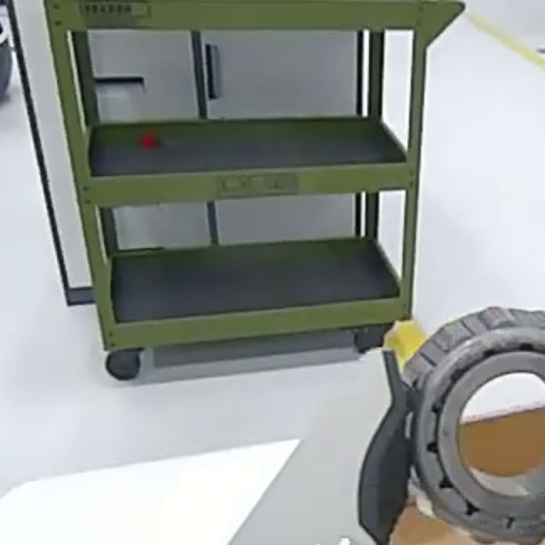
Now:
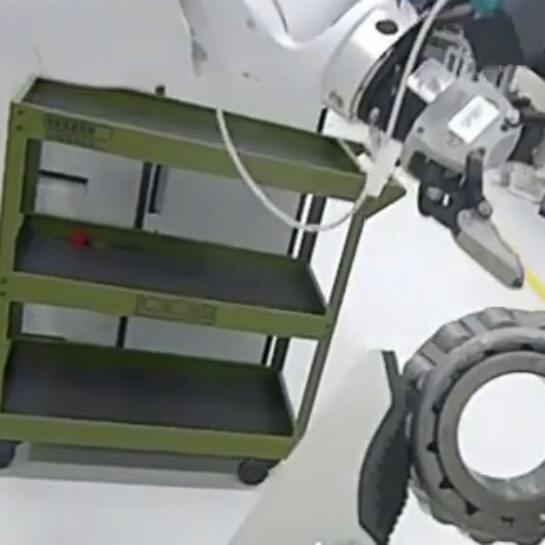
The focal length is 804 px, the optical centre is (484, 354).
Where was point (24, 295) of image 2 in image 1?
[109, 199]
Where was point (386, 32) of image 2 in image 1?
out of view
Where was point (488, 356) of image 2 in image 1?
moved
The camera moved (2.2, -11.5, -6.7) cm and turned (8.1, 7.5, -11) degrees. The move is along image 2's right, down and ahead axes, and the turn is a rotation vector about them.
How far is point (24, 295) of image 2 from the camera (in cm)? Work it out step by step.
Same point in image 1: (109, 199)
Lens distortion: too large to triangulate
Depth ≈ 142.8 cm
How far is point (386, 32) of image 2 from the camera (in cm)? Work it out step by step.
Same point in image 1: out of view, so can't triangulate
Depth ≈ 47.5 cm
